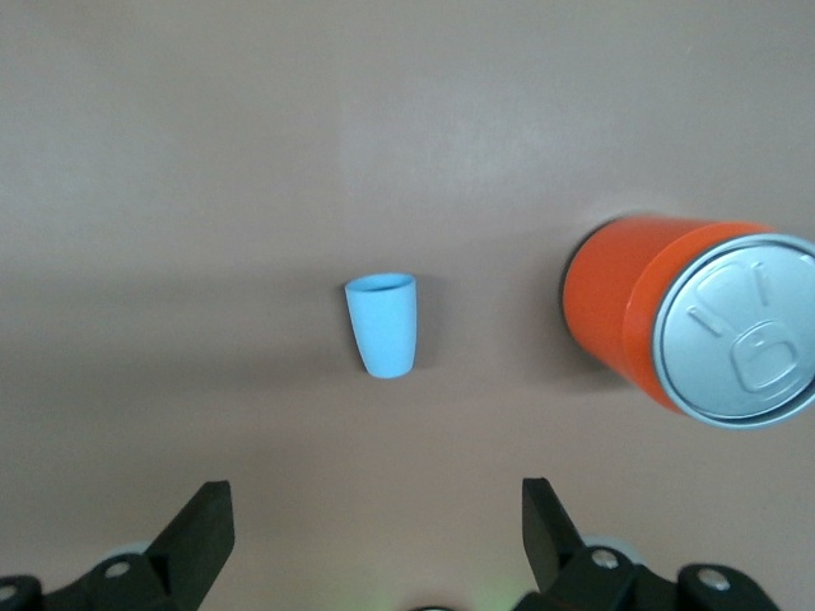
(1) To center the gripper on the cup seen at [662, 326], go left or right?
Solution: right
(2) Based on the hand-eye camera, up or down to aim at the cup seen at [662, 326]?
Solution: up
(3) How far forward until the jaws are level with the cup seen at [662, 326] in centimetres?
Solution: approximately 23.4 cm
